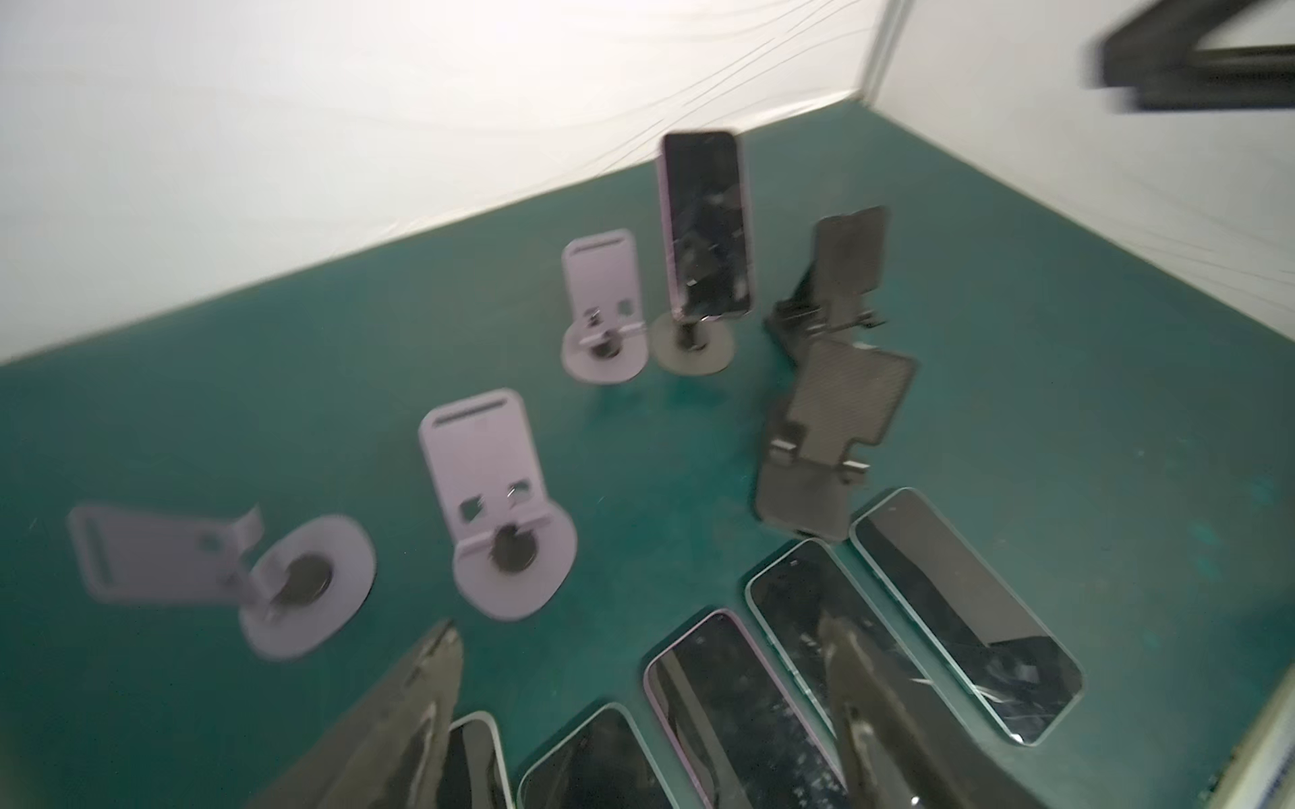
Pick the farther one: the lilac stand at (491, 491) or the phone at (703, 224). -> phone
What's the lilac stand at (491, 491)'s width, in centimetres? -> 6.1
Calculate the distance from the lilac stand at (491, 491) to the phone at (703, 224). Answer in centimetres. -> 25.6
